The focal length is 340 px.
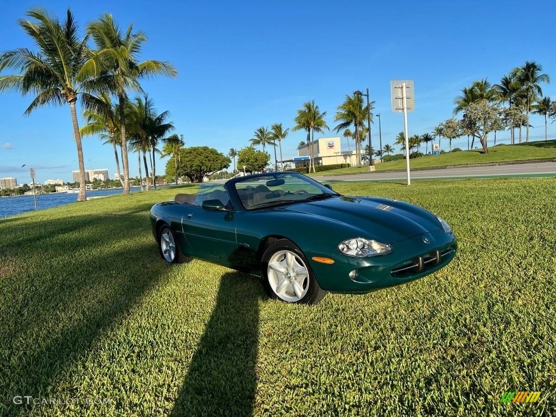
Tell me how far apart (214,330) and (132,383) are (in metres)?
0.70

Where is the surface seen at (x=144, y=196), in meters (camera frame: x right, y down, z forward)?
(-8.24, -0.72, 21.09)

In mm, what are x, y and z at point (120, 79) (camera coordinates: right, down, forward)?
(-10589, -8687, 23094)

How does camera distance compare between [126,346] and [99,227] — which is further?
[99,227]

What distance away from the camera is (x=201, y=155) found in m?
67.7

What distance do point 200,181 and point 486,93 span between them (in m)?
50.5

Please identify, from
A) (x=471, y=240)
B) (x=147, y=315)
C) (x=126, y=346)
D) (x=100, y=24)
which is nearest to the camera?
(x=126, y=346)

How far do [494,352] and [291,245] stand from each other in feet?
5.14

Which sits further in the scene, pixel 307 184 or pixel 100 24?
pixel 100 24

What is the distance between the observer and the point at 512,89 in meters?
47.0

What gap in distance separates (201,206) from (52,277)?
212 centimetres

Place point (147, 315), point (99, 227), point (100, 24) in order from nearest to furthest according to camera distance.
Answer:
point (147, 315) → point (99, 227) → point (100, 24)

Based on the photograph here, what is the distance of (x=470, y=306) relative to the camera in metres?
2.65

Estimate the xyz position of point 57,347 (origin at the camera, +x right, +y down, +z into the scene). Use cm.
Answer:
(-164, 103, 255)

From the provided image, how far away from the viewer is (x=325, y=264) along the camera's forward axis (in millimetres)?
2701

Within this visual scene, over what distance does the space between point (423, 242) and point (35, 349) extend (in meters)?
3.12

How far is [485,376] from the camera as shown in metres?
1.87

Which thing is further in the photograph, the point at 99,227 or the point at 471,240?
the point at 99,227

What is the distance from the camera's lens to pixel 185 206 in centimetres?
452

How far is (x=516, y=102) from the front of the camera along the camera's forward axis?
48875mm

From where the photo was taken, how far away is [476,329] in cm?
233

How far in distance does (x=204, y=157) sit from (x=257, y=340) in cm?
6792

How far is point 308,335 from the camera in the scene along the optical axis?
2479mm
